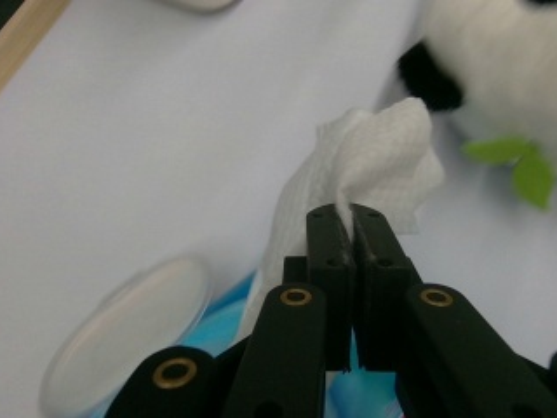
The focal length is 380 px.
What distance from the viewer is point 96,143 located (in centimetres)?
29.3

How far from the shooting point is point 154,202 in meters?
0.261

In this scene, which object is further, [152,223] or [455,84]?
[152,223]

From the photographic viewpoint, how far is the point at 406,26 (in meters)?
0.263

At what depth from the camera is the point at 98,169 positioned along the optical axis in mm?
283

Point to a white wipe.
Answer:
[366, 164]

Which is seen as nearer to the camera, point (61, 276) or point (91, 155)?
point (61, 276)

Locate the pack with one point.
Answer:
[208, 328]

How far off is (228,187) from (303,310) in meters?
0.189

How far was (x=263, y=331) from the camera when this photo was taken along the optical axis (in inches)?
2.49

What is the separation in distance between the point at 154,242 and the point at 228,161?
2.83 inches

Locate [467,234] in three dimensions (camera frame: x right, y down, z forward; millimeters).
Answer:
(105, 14, 202)

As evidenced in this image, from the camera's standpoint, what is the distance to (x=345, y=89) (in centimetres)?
25.7

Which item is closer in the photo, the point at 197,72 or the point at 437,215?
the point at 437,215

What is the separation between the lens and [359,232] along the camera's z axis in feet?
0.302

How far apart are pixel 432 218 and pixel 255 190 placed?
110 millimetres

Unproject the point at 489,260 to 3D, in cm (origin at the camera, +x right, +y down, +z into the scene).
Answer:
(11.4, 2.8, 19.4)

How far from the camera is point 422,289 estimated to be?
0.234 feet
